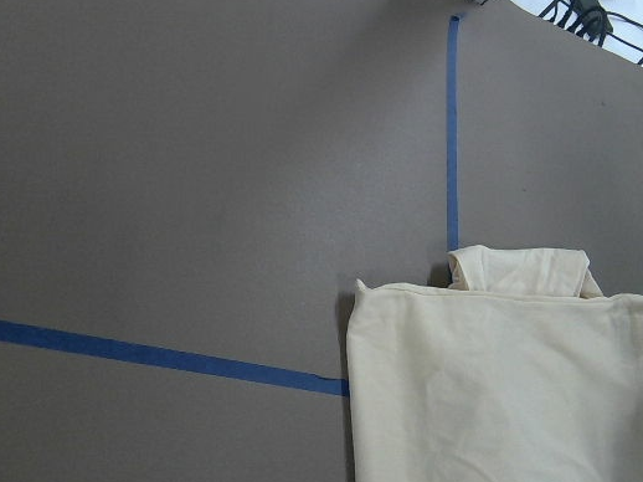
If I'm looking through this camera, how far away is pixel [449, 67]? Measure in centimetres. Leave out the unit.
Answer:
48.9
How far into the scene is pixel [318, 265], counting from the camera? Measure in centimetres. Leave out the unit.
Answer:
37.3
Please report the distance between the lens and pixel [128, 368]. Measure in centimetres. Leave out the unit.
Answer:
30.7
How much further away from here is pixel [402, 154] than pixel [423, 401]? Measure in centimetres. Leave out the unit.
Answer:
7.7
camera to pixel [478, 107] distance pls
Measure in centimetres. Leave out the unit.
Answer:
48.7
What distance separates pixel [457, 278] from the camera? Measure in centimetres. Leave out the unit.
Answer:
40.4
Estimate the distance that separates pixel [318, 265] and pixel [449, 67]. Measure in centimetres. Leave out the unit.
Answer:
23.0
